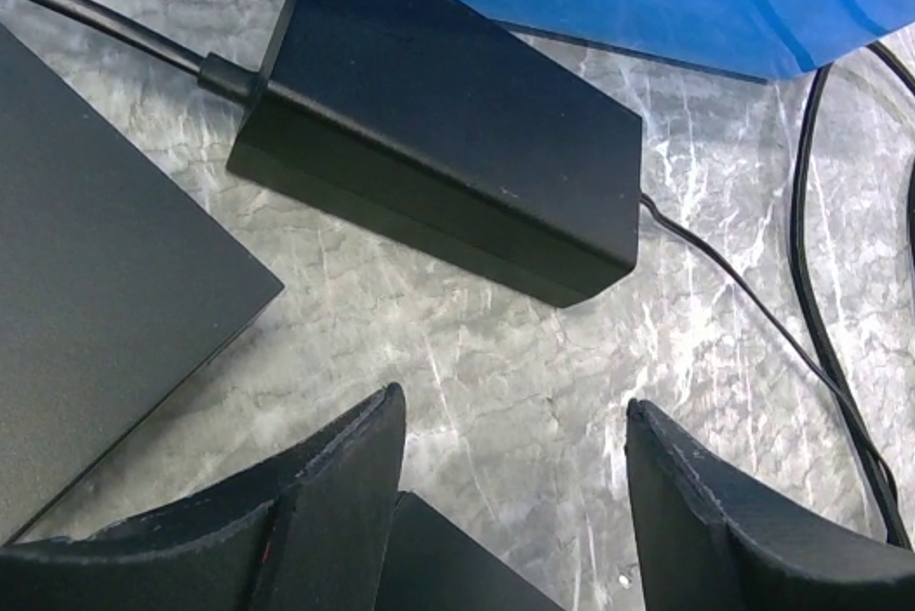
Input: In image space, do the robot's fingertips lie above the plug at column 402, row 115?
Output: no
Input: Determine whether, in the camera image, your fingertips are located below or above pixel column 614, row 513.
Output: above
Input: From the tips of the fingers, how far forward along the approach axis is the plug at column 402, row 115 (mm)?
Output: 57 millimetres
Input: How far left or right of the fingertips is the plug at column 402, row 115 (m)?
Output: left by 0.027 metres
